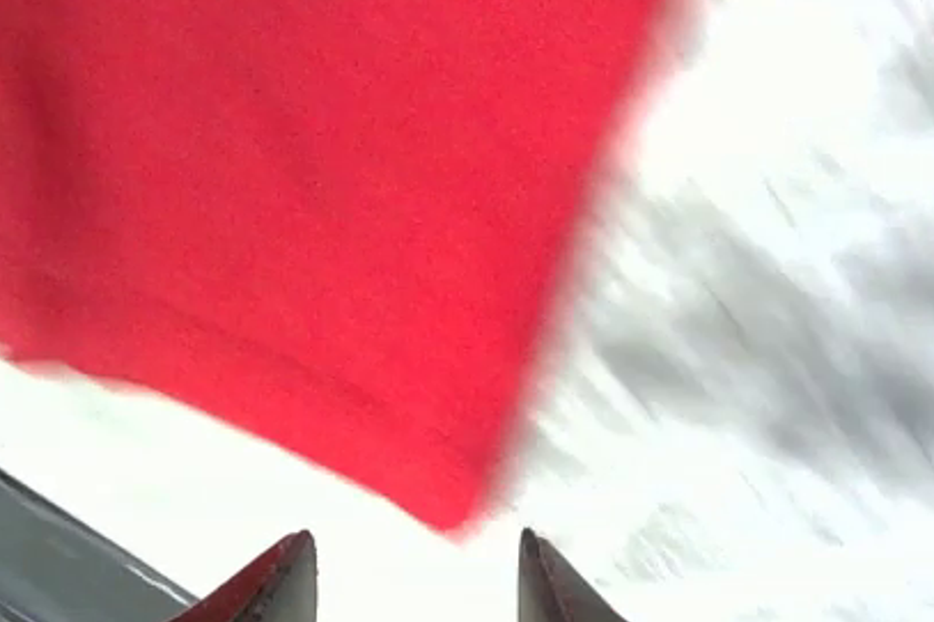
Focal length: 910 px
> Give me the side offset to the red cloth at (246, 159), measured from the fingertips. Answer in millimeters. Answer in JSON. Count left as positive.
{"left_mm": 35}
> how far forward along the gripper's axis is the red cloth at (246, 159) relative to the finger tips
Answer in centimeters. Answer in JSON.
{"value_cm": 7.7}
